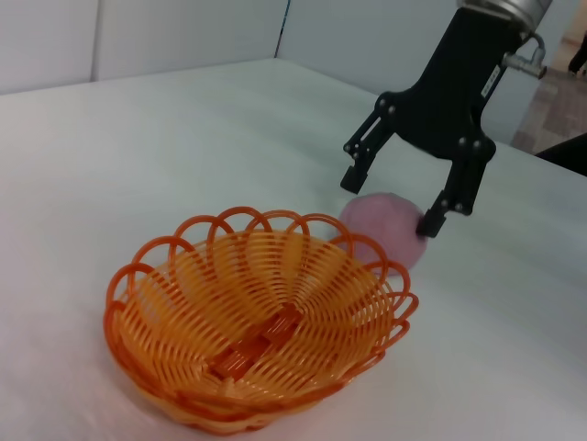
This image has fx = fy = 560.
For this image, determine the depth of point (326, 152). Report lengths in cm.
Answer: Approximately 54.3 cm.
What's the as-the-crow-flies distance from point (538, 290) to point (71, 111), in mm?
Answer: Approximately 391 mm.
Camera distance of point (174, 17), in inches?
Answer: Approximately 23.0 in.
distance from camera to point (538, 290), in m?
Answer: Approximately 0.410 m.
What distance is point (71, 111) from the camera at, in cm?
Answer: Approximately 46.4 cm.
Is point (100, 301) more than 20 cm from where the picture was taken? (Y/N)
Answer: Y.
